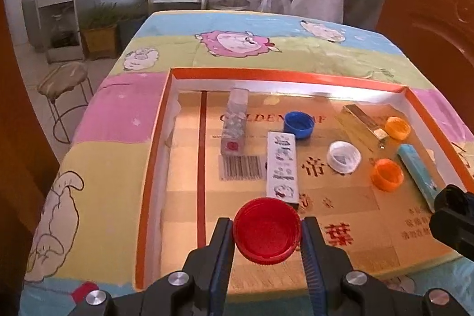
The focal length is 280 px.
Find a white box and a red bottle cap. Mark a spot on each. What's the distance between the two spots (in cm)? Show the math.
White box: at (282, 165), depth: about 22.6 cm
Red bottle cap: at (267, 230), depth: about 12.1 cm
Offset in the image plane: about 2.7 cm
Depth offset = 22.6 - 12.1 = 10.5 cm
Straight-line distance = sqrt(offset in the image plane^2 + depth offset^2) = sqrt(2.7^2 + 10.5^2) = 10.8 cm
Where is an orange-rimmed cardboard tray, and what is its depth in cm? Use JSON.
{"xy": [153, 154], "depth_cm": 19.9}
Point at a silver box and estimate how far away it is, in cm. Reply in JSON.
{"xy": [235, 127], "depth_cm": 23.8}
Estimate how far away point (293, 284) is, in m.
0.172
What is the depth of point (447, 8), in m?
0.612
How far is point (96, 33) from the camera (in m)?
1.381
